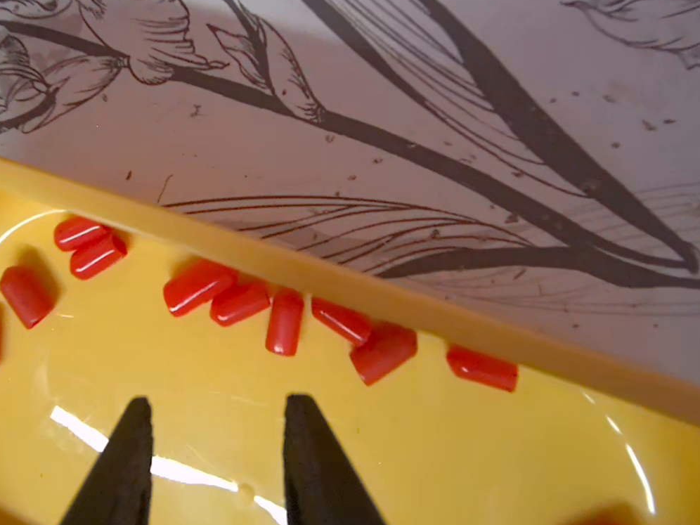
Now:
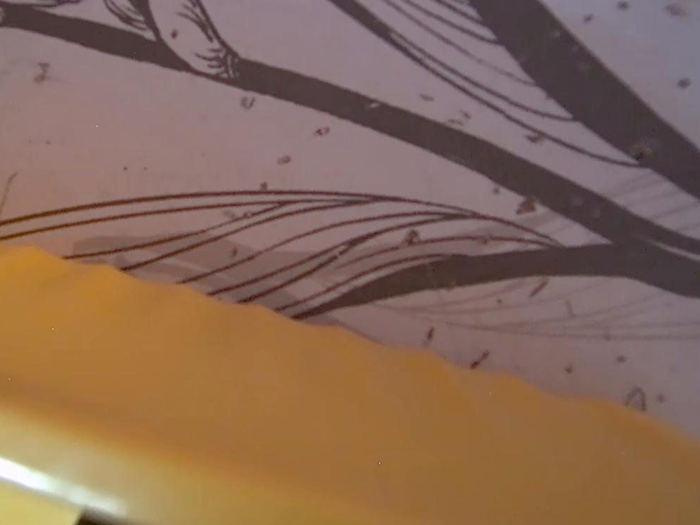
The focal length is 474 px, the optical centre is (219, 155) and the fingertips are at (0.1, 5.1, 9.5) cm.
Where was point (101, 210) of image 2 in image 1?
[227, 203]
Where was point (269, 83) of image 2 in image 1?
[344, 127]
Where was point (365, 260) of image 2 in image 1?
[402, 247]
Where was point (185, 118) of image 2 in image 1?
[288, 146]
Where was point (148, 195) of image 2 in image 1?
[259, 195]
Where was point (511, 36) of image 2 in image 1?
[503, 108]
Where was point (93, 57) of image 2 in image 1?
[229, 103]
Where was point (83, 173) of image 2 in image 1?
[217, 177]
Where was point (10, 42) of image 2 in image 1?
[176, 90]
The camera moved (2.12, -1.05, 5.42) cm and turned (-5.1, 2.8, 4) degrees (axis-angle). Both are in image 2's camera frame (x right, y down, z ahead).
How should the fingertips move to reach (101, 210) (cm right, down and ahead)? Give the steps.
In image 1: (227, 203)
Lens distortion: small
Without the rotation = (227, 203) rotated by (5.1, -2.8, -4) degrees = (206, 161)
Disparity in x = 206 - 101 = 105 px
Pixels from centre = 206 - 219 = -13 px
Depth = (focal length * move right - pixels from centre * move ahead) / disparity = (474 * 2.12 - (-13) * 5.42) / 105 = (1004.88 - (-70.46)) / 105 = 1075.34 / 105 = 10.2 cm
Right of the camera = (x - centre x) * depth / focal length = (101 - 219) * 10.2 / 474 = -2.5 cm
Down from the camera = (y - centre y) * depth / focal length = (210 - 155) * 10.2 / 474 = 1.2 cm
From the fingertips = (right, down, depth) - fingertips = (-2.5, 1.2, 10.2) - (0.1, 5.1, 9.5) = (-2.6, -3.9, 0.7) cm
Between the fingers? no
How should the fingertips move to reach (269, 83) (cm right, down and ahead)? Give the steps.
In image 1: (344, 127)
Lens distortion: small
Without the rotation = (344, 127) rotated by (5.1, -2.8, -4) degrees = (317, 77)
Disparity in x = 317 - 269 = 48 px
Pixels from centre = 317 - 219 = 98 px
Depth = (focal length * move right - pixels from centre * move ahead) / disparity = (474 * 2.12 - 98 * 5.42) / 48 = (1004.88 - 531.16) / 48 = 473.72 / 48 = 9.9 cm
Right of the camera = (x - centre x) * depth / focal length = (269 - 219) * 9.9 / 474 = 1.0 cm
Down from the camera = (y - centre y) * depth / focal length = (83 - 155) * 9.9 / 474 = -1.5 cm
From the fingertips = (right, down, depth) - fingertips = (1.0, -1.5, 9.9) - (0.1, 5.1, 9.5) = (0.9, -6.6, 0.4) cm
Between the fingers? no
